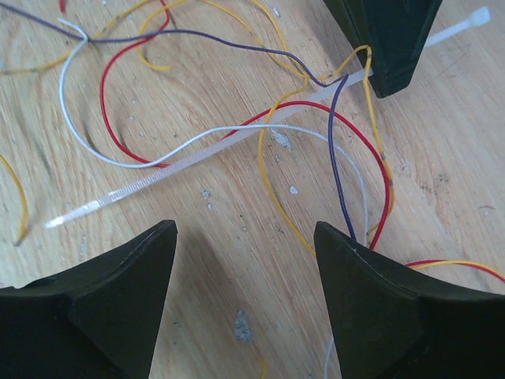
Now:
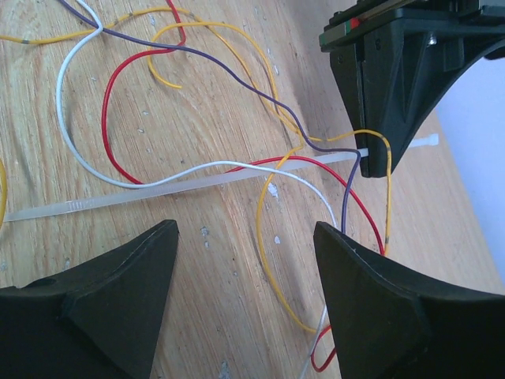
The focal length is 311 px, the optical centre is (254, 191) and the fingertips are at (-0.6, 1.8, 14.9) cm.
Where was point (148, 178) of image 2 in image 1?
[144, 157]
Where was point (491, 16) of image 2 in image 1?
out of view
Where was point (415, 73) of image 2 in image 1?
out of view
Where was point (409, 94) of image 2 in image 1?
out of view
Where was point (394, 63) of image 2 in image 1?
out of view
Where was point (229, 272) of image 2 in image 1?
[237, 229]
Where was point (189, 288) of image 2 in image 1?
[195, 247]
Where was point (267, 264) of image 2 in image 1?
[283, 216]
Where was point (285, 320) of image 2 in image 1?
[310, 268]
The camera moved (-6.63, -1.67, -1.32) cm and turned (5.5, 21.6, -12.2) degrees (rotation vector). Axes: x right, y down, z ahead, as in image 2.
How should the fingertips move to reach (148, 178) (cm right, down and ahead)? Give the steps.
Same point in image 1: (144, 157)
Lens distortion: small
With the camera's turn undone = (144, 157) rotated by (-5.5, -21.6, 12.2) degrees = (-4, 141)
Shift in x = -4 - 148 = -152 px
Pixels from centre = -4 - 254 = -258 px
Depth = (focal length * move right - pixels from centre * move ahead) / shift = (311 * (-6.63) - (-258) * (-1.32)) / (-152) = (-2061.93 - 340.56) / (-152) = -2402.49 / (-152) = 15.8 cm
Right of the camera = (x - centre x) * depth / focal length = (148 - 254) * 15.8 / 311 = -5.4 cm
Down from the camera = (y - centre y) * depth / focal length = (178 - 191) * 15.8 / 311 = -0.7 cm
From the fingertips = (right, down, depth) - fingertips = (-5.4, -0.7, 15.8) - (-0.6, 1.8, 14.9) = (-4.8, -2.5, 0.9) cm
Between the fingers? no
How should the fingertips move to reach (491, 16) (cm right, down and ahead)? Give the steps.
Same point in image 1: out of view, so can't triangulate
Depth by eye: about 16.8 cm
Right of the camera: about 13.0 cm
Down from the camera: about -9.5 cm
From the fingertips = (right, down, depth) - fingertips = (13.0, -9.5, 16.8) - (-0.6, 1.8, 14.9) = (13.6, -11.3, 1.9) cm
Between the fingers? no
